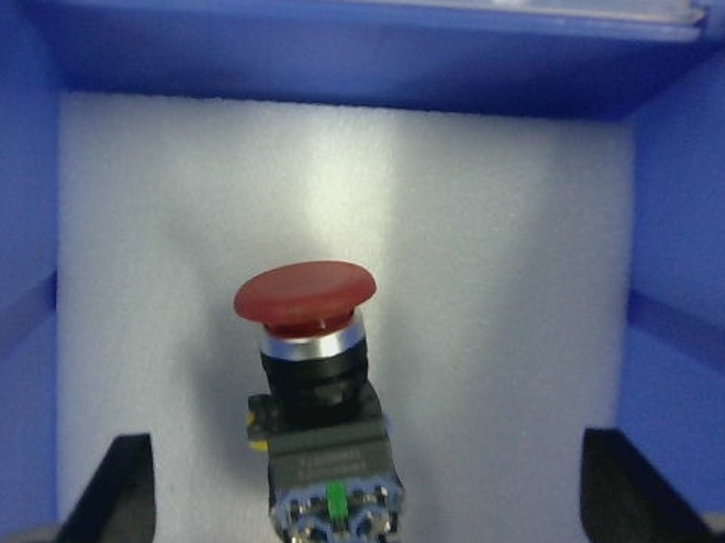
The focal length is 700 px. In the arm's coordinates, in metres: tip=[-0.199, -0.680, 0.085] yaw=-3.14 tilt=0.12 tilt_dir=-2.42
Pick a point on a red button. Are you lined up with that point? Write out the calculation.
Red button: at (312, 400)
Going straight down, the gripper lands at: (349, 411)
Error right in the picture ≈ -0.010 m
Error up in the picture ≈ 0.004 m
Picture right, in the arm's axes = (cos(yaw), sin(yaw)) = (cos(-3.14), sin(-3.14)) = (-1.000, -0.002)
Picture up, in the arm's axes = (-sin(yaw), cos(yaw)) = (0.002, -1.000)
Move = error right · picture right + error up · picture up = -0.010 · (-1.000, -0.002) + 0.004 · (0.002, -1.000) = (0.010, -0.004) m
New position = tip + move = (-0.199, -0.680) + (0.010, -0.004) = (-0.189, -0.684) m
Distance to move = √(0.010² + (-0.004)²) = 0.011 m
Lined up (within 0.02 m)? 0.011 < 0.02, so yes
